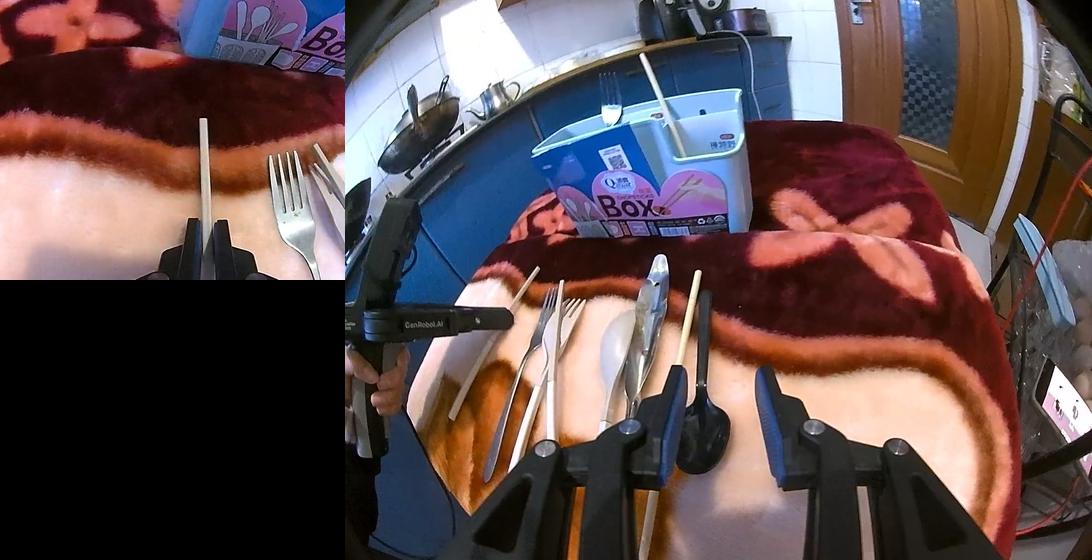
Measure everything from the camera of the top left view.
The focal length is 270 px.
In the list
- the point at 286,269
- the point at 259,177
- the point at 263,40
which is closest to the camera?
the point at 286,269

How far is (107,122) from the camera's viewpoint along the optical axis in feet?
0.468

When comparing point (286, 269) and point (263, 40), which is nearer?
point (286, 269)

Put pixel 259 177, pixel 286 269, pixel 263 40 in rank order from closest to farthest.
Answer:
pixel 286 269
pixel 259 177
pixel 263 40

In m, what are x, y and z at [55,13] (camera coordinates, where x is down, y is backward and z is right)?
(-0.103, -0.187, -0.098)

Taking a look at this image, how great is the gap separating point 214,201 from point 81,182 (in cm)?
6.7

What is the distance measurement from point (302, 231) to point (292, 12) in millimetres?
127

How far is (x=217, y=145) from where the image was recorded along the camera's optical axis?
0.145m

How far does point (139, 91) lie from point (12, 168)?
0.084m

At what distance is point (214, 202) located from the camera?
0.131 metres

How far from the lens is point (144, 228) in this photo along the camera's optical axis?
121 mm

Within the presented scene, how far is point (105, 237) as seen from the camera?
0.117m

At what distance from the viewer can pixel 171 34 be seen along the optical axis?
0.653 ft

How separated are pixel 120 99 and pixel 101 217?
6.6 cm

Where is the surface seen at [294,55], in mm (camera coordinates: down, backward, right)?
(-62, -171, 85)

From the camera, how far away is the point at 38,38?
0.182 meters

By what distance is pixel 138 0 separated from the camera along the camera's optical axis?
0.203 m

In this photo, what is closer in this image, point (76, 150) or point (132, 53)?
point (76, 150)

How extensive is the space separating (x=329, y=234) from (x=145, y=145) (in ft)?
0.383

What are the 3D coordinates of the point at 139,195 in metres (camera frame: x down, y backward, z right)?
(0.027, -0.128, -0.016)

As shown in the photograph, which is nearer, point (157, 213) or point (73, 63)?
point (157, 213)

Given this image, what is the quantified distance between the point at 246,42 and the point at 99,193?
128 mm

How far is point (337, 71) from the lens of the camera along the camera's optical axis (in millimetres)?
194
